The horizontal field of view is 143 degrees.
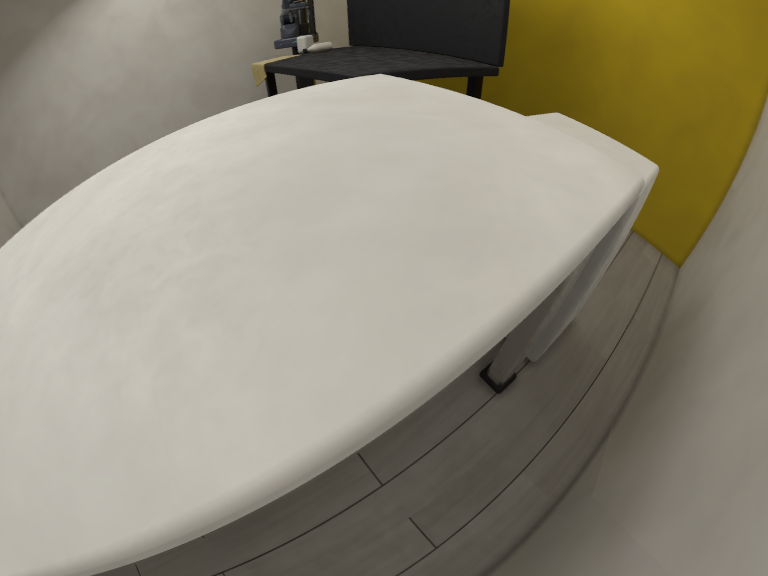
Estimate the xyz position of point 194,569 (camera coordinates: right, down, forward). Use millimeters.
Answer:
(-555, 825, 503)

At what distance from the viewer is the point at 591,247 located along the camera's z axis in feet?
0.923

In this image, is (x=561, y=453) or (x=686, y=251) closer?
(x=561, y=453)

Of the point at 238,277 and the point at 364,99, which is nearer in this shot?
the point at 238,277

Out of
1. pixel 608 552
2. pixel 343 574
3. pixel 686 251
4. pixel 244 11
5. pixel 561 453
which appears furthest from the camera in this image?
pixel 244 11

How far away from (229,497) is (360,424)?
90 mm

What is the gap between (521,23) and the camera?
1.326 meters

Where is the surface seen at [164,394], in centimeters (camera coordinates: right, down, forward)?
(-15.2, 7.4, 16.6)

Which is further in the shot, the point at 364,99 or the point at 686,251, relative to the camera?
the point at 686,251

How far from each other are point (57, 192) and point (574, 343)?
3.937m

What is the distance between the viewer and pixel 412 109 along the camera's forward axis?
52.2cm

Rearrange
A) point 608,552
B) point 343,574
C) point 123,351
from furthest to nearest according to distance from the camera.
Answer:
point 343,574
point 608,552
point 123,351

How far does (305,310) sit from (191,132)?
62.0cm

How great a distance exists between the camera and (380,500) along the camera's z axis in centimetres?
70.3

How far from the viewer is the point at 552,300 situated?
57.6 cm

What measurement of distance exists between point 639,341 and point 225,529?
65.49 inches

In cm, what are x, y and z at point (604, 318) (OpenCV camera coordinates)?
(93.9, 13.0, 107.4)

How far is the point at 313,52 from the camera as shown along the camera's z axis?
1.486 metres

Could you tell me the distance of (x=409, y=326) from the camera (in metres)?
0.204

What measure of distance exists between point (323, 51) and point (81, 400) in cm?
208.6

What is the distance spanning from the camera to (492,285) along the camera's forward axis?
226mm

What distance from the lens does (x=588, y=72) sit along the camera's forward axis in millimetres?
1208

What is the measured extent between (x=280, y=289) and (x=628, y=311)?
1.476 metres
